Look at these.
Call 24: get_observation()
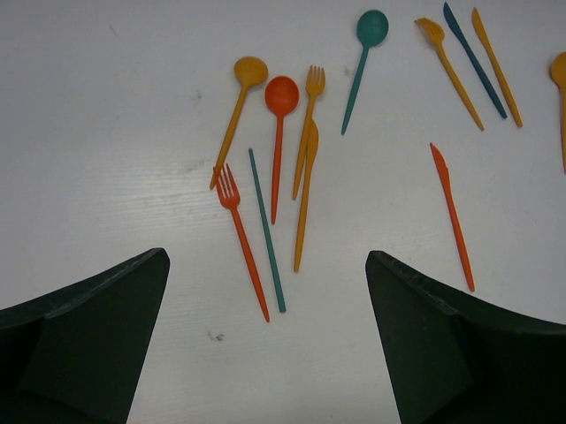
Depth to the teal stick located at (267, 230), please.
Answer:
383 mm
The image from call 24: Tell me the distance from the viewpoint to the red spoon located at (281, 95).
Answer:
401 mm
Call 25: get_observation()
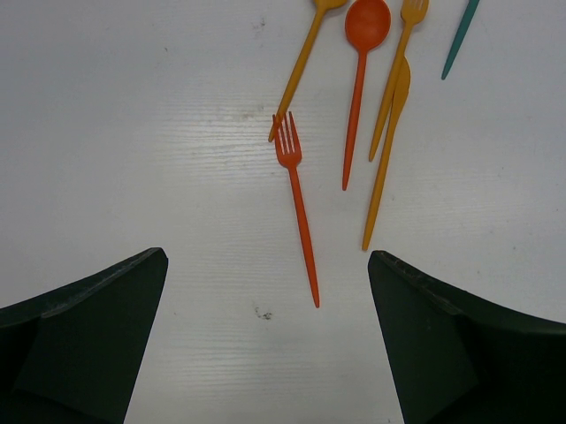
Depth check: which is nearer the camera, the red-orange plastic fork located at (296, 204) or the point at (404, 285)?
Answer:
the point at (404, 285)
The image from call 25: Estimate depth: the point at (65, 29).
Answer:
328 mm
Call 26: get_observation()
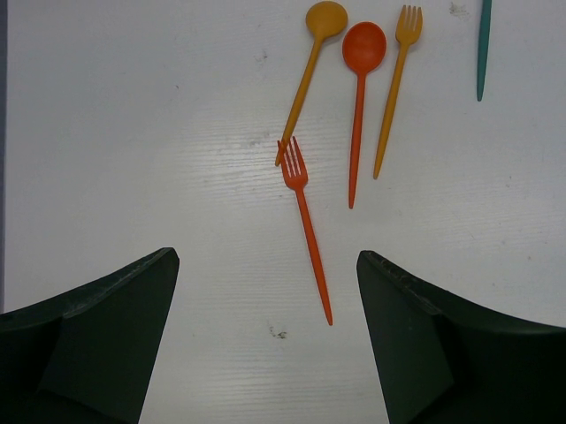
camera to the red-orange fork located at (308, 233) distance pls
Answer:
320 mm
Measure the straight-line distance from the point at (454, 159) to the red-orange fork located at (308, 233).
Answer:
151 mm
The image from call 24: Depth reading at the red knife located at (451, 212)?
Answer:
418 mm
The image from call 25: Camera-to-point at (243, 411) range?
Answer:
306 mm
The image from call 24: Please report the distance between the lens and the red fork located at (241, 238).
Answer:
375 mm
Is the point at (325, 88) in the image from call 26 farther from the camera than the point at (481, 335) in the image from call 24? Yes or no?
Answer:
yes
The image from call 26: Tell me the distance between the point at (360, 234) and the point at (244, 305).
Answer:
128 mm
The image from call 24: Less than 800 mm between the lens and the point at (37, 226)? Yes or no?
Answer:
yes
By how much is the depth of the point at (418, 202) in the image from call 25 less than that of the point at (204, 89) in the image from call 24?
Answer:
93 mm
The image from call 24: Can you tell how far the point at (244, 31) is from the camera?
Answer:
427 mm
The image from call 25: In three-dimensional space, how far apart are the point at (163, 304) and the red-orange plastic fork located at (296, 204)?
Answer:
152 mm
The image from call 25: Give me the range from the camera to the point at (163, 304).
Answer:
313 mm
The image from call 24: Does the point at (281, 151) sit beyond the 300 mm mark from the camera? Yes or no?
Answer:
yes
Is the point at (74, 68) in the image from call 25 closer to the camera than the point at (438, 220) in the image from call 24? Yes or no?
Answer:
yes
